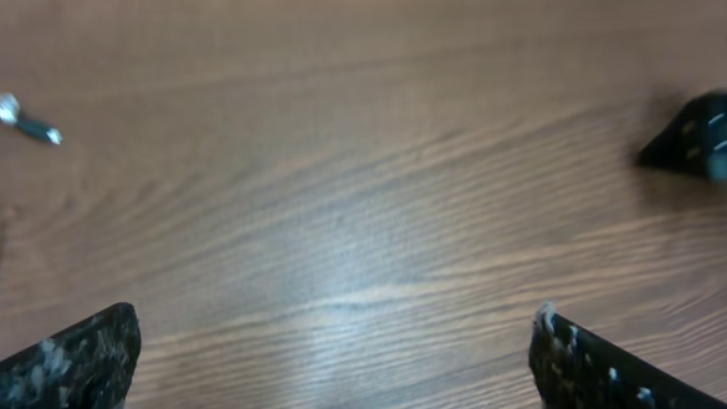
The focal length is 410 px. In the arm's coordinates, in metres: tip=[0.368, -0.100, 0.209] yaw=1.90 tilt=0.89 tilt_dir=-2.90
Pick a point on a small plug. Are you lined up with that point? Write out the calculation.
Small plug: at (36, 128)
Where the gripper would land if it went straight down: (303, 357)
Offset right in the picture ~ -0.220 m
Offset up in the picture ~ 0.163 m
Picture right, in the arm's axes = (cos(yaw), sin(yaw)) = (cos(1.90), sin(1.90)) = (-0.323, 0.946)
Picture up, in the arm's axes = (-sin(yaw), cos(yaw)) = (-0.946, -0.323)
Move = offset right * picture right + offset up * picture up = -0.220 * (-0.323, 0.946) + 0.163 * (-0.946, -0.323) = (-0.083, -0.261) m
Goal = tip + move = (0.368, -0.100) + (-0.083, -0.261) = (0.285, -0.361) m
Distance to move = sqrt((-0.083)**2 + (-0.261)**2) = 0.274 m
Lined up (within 0.02 m)? 0.274 >= 0.02, so no
